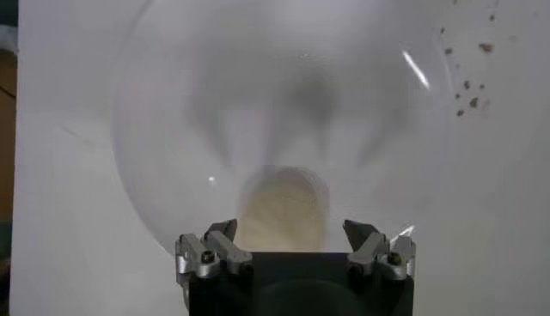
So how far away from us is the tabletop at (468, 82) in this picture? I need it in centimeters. Roughly 29.2 centimeters.
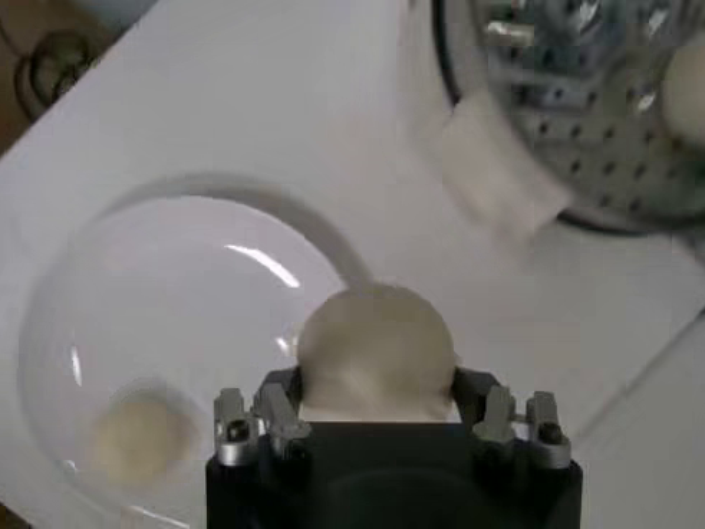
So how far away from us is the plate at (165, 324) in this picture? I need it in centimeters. Roughly 45.1 centimeters.
